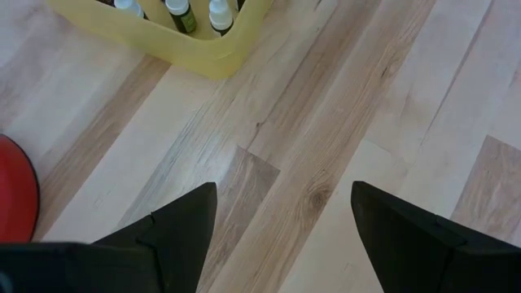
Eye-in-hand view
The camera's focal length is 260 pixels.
**Question:** Say whether the arm needs to shift left or right to align with the yellow plastic bin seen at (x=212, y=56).
**Answer:** Left.

**Question:** Quick check: fingertips to the yellow plastic bin, along the approach axis, how far?
**Answer:** ~4.4 inches.

